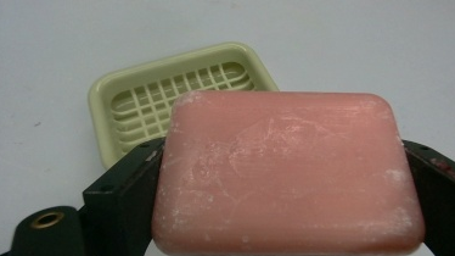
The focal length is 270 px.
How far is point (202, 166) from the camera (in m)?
0.072
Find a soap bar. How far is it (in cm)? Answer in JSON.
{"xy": [286, 183], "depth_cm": 7.0}
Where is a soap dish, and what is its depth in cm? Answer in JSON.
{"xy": [134, 94], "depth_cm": 19.3}
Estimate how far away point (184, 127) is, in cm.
7.8
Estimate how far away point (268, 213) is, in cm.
6.7
